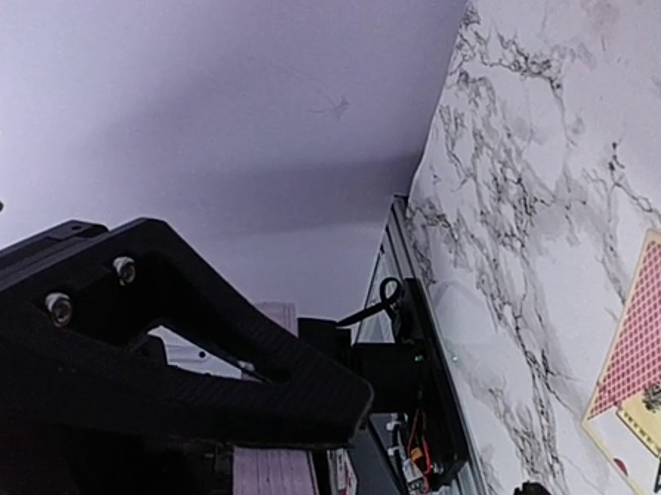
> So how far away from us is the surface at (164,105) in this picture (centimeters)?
Looks like 49.5 centimeters.
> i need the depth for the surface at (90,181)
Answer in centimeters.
Roughly 55.2 centimeters.
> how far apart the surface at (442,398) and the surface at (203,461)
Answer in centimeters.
25.6 centimeters
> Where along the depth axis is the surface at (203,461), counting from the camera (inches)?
Roughly 6.4 inches.
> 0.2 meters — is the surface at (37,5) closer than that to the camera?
No.
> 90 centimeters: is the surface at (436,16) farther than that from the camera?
No.
